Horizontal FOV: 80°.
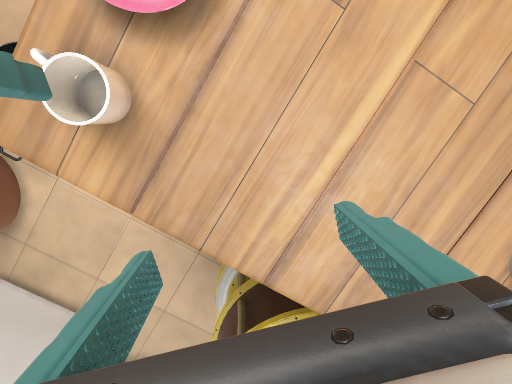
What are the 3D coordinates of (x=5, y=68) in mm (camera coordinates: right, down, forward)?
(-154, -76, 186)

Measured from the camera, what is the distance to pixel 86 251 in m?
1.328

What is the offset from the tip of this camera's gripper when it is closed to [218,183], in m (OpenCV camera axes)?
(-0.056, -0.046, 0.317)

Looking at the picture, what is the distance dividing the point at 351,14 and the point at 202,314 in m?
1.342

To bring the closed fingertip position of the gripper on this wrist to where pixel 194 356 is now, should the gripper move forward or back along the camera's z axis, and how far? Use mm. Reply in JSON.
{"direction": "back", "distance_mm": 115}

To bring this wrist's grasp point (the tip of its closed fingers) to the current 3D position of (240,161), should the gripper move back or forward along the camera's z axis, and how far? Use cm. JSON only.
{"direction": "forward", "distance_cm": 31.1}

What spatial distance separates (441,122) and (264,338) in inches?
21.42

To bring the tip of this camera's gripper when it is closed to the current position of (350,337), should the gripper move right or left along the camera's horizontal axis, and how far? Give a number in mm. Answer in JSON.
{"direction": "right", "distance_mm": 25}

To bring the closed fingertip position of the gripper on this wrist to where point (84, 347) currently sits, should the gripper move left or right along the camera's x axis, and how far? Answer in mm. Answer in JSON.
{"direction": "left", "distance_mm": 53}

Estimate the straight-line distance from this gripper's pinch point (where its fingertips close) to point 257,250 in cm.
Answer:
35.4

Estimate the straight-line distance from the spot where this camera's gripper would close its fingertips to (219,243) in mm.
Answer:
350

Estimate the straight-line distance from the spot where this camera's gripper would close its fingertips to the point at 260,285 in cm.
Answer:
77.7

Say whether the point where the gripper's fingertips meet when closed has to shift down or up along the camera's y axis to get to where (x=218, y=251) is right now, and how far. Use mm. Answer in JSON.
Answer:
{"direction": "down", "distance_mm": 71}

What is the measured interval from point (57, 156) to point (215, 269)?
3.266 feet

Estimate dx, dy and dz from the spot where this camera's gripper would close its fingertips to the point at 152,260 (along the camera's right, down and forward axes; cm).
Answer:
(-5.5, 0.8, -0.4)

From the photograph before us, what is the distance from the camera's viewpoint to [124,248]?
133.3cm

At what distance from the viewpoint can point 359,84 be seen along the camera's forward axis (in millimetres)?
477

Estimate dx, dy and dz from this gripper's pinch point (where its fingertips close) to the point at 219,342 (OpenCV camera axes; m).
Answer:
(-0.003, 0.003, -0.113)

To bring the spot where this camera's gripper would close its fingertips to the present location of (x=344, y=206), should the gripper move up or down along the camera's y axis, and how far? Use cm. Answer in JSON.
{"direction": "up", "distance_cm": 2.4}

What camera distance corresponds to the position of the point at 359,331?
0.206 ft
